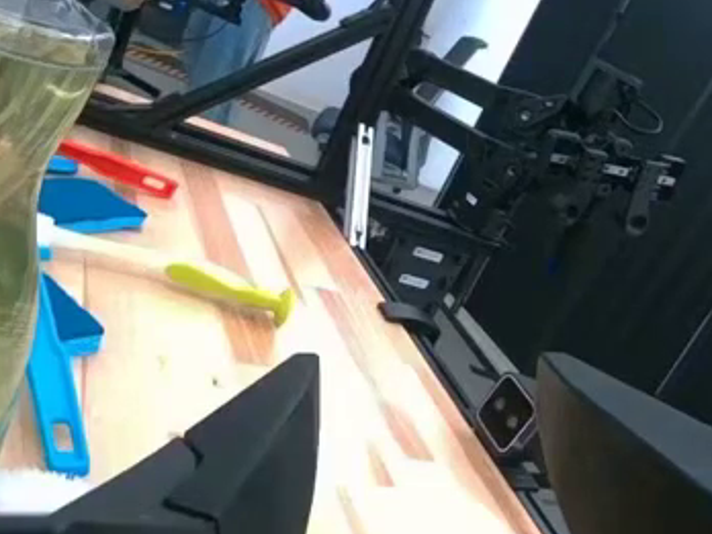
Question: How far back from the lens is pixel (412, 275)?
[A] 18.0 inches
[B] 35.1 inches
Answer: B

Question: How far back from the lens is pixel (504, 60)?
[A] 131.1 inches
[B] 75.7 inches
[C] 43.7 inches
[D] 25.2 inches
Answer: A

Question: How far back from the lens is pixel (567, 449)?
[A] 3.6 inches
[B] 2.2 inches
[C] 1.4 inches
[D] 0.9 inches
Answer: A

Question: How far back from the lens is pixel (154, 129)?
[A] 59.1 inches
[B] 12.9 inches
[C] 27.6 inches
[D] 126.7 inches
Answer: C

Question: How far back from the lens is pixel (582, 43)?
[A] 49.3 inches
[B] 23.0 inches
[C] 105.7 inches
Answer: C

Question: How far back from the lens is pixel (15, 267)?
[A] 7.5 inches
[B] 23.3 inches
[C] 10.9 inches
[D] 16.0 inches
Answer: A

